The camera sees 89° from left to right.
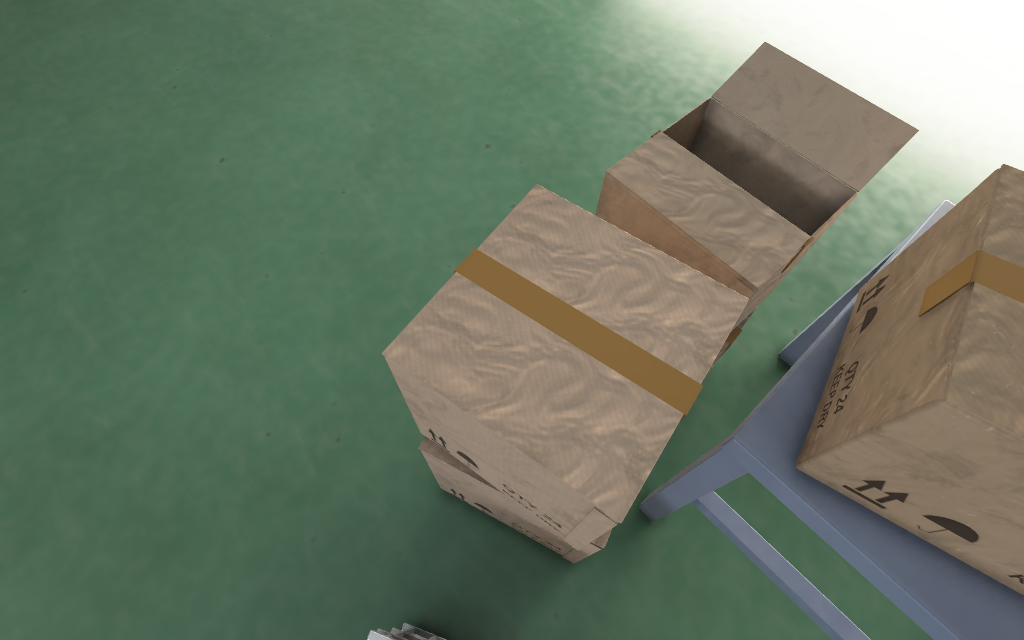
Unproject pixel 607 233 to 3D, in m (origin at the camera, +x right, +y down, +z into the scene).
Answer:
(0.141, -0.128, 0.775)

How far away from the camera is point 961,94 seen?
2.084m

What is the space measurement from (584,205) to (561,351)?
119.2 centimetres

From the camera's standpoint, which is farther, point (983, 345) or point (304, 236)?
point (304, 236)

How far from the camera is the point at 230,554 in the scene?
4.106 feet

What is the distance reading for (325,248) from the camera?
5.498 ft

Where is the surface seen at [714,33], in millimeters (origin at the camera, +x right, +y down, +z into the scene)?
(865, -1224, 2240)

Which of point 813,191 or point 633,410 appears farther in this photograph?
point 813,191

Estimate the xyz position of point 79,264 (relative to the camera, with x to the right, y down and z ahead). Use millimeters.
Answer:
(-1344, -172, 1630)

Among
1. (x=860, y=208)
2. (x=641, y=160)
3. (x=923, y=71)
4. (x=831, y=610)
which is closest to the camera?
(x=641, y=160)

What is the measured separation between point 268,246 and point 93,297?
51.7 cm

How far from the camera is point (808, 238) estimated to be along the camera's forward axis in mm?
841

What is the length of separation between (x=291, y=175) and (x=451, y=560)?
4.474 ft

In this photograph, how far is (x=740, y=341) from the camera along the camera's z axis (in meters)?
1.546

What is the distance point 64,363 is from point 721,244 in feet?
5.679

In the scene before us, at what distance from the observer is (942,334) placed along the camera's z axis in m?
0.555

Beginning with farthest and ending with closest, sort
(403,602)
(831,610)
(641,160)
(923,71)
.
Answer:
(923,71), (403,602), (831,610), (641,160)

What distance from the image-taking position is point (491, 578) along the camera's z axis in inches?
48.73

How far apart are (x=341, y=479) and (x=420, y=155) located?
1.135 metres

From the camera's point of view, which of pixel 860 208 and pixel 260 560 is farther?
pixel 860 208

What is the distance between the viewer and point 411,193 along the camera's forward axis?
5.873ft

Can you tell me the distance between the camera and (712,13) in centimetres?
230.8

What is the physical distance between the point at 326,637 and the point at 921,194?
7.449ft
